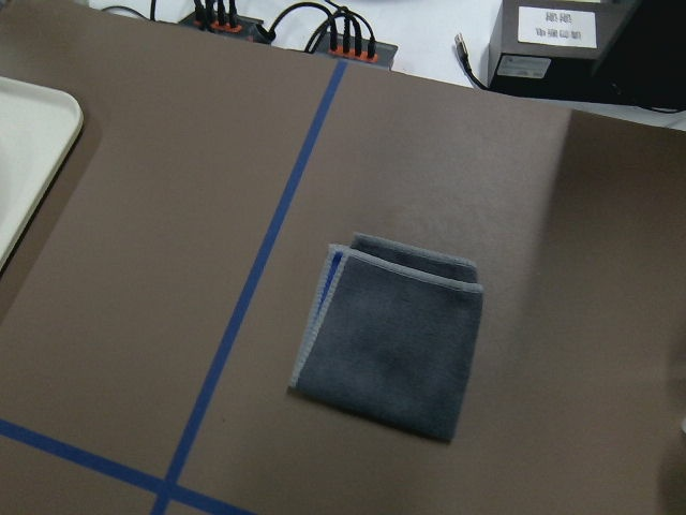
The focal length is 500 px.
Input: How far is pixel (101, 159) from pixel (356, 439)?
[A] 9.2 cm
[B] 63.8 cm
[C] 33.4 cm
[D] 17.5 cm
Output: C
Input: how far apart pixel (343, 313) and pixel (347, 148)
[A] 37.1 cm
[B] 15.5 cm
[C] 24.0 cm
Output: B
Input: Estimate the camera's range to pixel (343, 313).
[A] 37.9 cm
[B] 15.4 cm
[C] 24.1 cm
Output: A
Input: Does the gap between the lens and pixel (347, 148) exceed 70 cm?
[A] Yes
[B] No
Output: B
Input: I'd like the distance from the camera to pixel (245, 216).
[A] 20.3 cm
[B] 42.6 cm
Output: B
